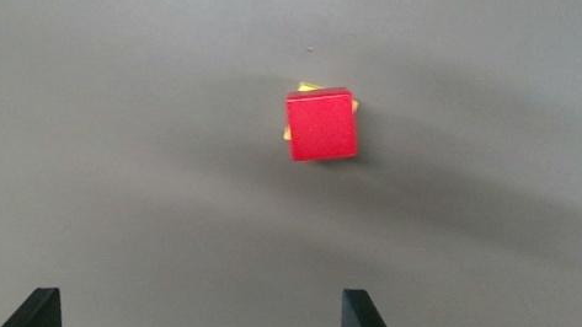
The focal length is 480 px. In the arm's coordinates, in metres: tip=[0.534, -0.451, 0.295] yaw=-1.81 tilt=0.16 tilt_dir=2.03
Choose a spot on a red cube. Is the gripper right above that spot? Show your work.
Red cube: pixel (321, 127)
Spot straight below the gripper: (260, 123)
Offset right in the picture ≈ 0.052 m
Offset up in the picture ≈ 0.017 m
Picture right, in the arm's axes = (cos(yaw), sin(yaw)) = (cos(-1.81), sin(-1.81)) = (-0.237, -0.972)
Picture up, in the arm's axes = (-sin(yaw), cos(yaw)) = (0.972, -0.237)
Move = offset right * picture right + offset up * picture up = 0.052 * (-0.237, -0.972) + 0.017 * (0.972, -0.237) = (0.004, -0.055) m
Target = tip + move = (0.534, -0.451) + (0.004, -0.055) = (0.538, -0.506) m
Length of the move = sqrt(0.004^2 + (-0.055)^2) = 0.055 m
Lined up (within 0.02 m)? 0.055 >= 0.02, so no
